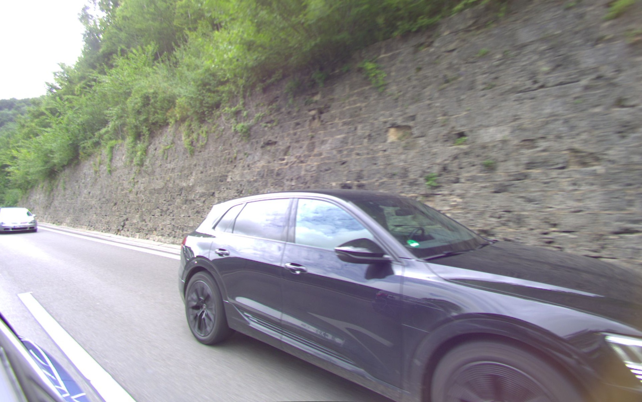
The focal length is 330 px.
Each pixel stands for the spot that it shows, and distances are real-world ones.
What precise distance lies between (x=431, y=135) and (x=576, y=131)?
2.15m

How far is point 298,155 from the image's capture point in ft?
27.8

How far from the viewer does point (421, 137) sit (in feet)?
20.7

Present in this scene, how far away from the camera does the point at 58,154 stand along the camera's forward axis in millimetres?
28191

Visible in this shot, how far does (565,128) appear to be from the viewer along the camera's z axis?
480 centimetres

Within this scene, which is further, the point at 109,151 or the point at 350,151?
the point at 109,151

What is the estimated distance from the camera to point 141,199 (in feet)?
48.9

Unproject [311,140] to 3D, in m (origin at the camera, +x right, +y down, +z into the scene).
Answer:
(-0.11, -1.42, 8.28)

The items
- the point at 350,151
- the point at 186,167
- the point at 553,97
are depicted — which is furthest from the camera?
the point at 186,167

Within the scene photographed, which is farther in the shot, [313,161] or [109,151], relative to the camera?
[109,151]

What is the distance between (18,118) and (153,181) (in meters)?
49.9

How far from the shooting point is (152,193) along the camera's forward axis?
14183mm

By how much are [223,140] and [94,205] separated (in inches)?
537

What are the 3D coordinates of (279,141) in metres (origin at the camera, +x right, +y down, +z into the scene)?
(-1.01, -1.56, 9.18)

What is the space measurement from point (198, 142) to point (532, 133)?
10.7 m

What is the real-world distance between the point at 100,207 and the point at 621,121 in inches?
866

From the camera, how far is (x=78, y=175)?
2483cm

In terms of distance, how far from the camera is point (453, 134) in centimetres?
592

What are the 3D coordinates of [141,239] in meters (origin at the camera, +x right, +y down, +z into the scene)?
(-7.25, 1.59, 13.85)

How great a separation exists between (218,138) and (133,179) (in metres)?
7.45

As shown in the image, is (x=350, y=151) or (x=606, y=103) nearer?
(x=606, y=103)

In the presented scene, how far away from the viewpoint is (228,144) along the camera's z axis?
1083cm

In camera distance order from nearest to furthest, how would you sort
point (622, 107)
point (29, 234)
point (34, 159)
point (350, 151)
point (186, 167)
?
1. point (622, 107)
2. point (350, 151)
3. point (186, 167)
4. point (29, 234)
5. point (34, 159)
